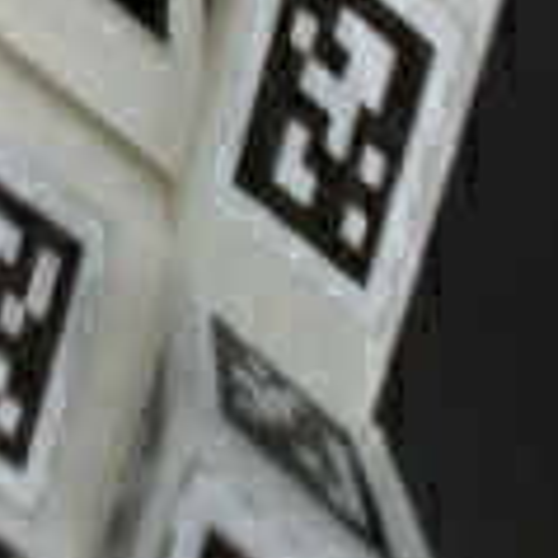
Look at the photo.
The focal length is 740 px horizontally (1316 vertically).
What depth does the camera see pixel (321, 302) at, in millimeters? 103 mm
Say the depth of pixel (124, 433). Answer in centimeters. 9.9 cm
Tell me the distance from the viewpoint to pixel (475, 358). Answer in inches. 8.4 in
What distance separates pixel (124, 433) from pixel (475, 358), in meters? 0.136 m
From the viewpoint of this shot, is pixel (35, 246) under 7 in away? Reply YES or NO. YES
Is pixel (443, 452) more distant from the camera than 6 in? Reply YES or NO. YES
